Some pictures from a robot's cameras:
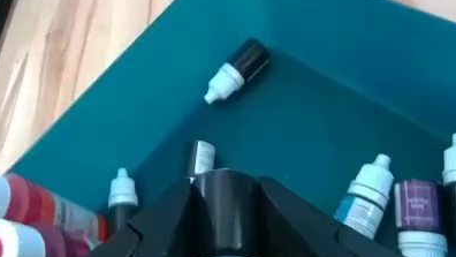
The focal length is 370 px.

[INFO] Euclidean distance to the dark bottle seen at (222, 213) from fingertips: 1.8 cm
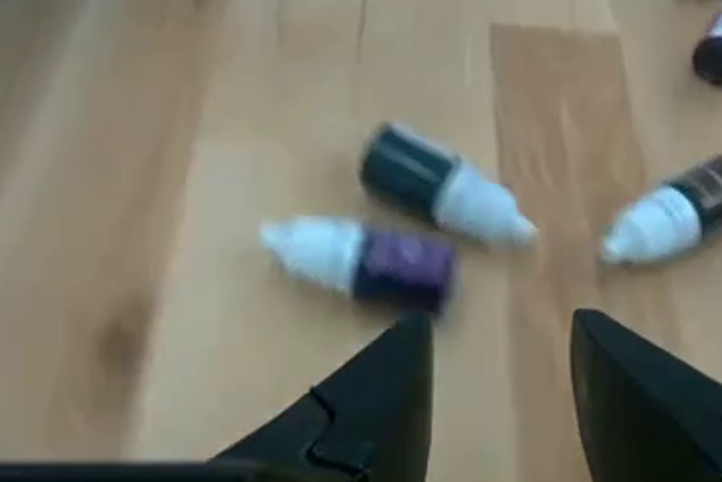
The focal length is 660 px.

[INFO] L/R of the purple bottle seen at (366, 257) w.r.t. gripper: Left
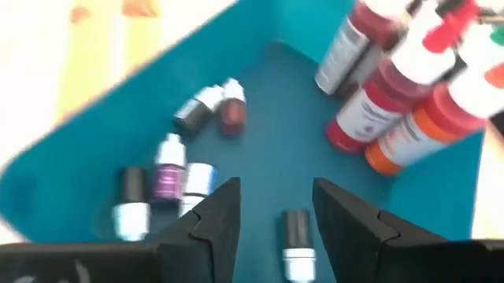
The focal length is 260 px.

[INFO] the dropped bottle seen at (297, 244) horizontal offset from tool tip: Right 1.6 cm
